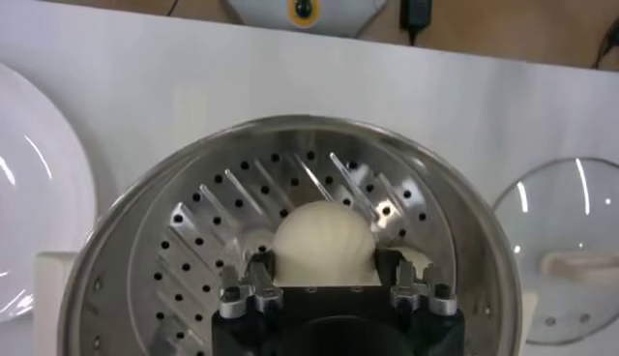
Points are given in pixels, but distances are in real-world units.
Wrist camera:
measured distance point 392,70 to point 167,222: 312 millimeters
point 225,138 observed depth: 180 millimeters
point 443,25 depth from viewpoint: 1096 millimeters
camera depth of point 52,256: 200 millimeters
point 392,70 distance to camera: 398 millimeters
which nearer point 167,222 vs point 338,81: point 167,222
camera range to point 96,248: 182 millimeters
